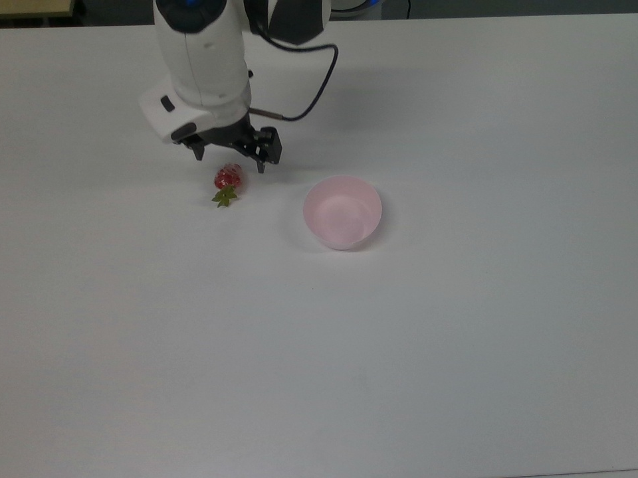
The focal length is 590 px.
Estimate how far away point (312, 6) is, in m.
0.654
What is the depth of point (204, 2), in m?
0.577
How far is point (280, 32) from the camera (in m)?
0.676
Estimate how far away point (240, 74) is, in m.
0.676
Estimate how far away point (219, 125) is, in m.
0.723
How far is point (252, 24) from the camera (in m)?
0.667
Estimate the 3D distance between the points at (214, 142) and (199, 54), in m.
0.189
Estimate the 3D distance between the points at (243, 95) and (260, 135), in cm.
11.1
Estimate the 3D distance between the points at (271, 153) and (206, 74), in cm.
21.1
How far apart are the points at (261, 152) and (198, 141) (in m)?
0.088
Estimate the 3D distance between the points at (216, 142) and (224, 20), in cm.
21.7
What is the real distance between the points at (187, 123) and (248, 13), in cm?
14.5
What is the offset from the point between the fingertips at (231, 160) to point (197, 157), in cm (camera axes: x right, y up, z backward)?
-4.5, 0.2, 1.8
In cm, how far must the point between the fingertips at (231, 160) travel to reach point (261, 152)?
6.9
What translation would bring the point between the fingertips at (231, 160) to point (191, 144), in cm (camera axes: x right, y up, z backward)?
-4.4, 1.6, 5.3
